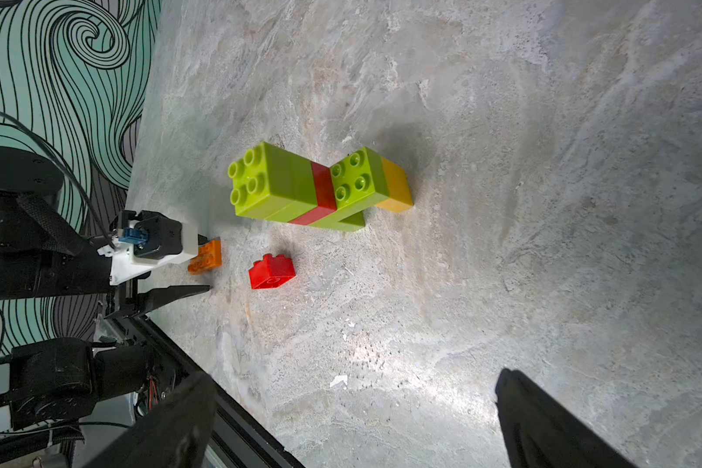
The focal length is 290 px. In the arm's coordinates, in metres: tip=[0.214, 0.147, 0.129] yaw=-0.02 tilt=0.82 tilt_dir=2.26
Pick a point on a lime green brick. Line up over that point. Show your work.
Lime green brick: pixel (273, 189)
Spot straight below the gripper: (462, 322)
Gap right in the picture ≈ -0.071 m
Gap up in the picture ≈ 0.076 m
Picture right, in the arm's axes = (cos(yaw), sin(yaw)) = (cos(-0.02), sin(-0.02)) = (1.000, -0.020)
Picture up, in the arm's axes = (-sin(yaw), cos(yaw)) = (0.020, 1.000)
Move = gap right · picture right + gap up · picture up = -0.071 · (1.000, -0.020) + 0.076 · (0.020, 1.000) = (-0.069, 0.077) m
Target = tip + move = (0.214, 0.147) + (-0.069, 0.077) = (0.145, 0.224) m
Distance to move = √((-0.069)² + 0.077²) = 0.103 m
Lined up before the move (within 0.02 m)? 0.103 ≥ 0.02, so no
